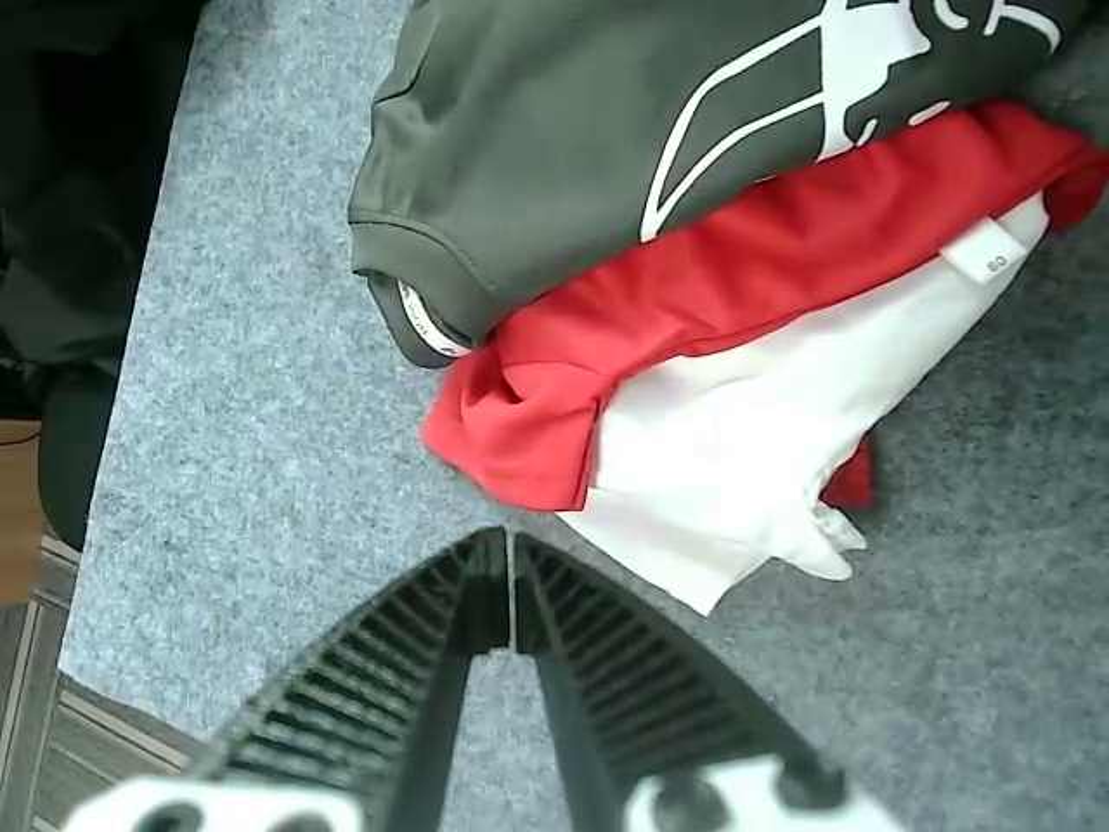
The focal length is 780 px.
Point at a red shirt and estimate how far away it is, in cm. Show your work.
Location: (695, 312)
Edges: (452, 463), (1046, 123)
Apparent size = √((1046 - 452)² + (463 - 123)²) = 684 px
Real size ≈ 22.1 cm
Depth = focal length × real size / apparent size = 780 × 22.1 / 684 = 25.2 cm
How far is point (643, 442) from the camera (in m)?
0.246
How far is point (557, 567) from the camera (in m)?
0.123
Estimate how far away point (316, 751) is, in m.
0.082
